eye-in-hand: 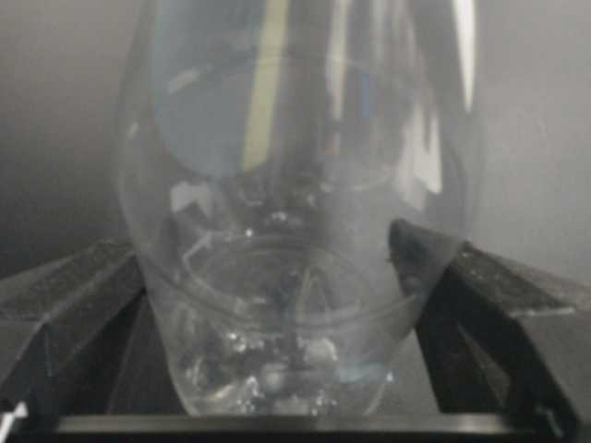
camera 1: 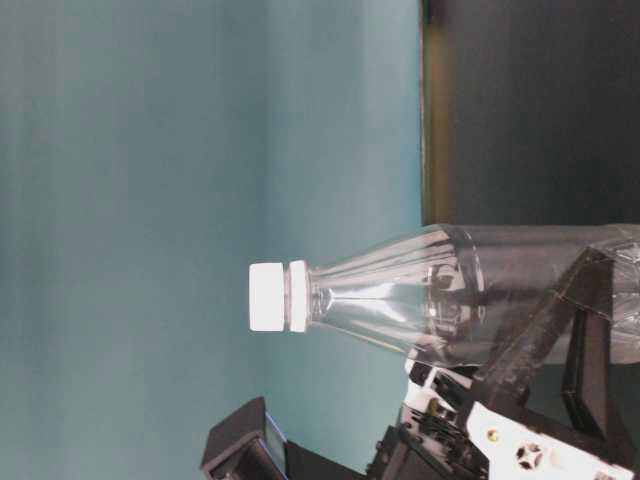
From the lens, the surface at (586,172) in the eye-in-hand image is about 20 centimetres away.
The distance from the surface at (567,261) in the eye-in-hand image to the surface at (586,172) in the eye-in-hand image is 3 centimetres.
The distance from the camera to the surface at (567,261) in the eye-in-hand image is 20 centimetres.
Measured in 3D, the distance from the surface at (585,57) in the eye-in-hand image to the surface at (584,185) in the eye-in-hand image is 4 centimetres.
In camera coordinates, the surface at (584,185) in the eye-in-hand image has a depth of 20 centimetres.
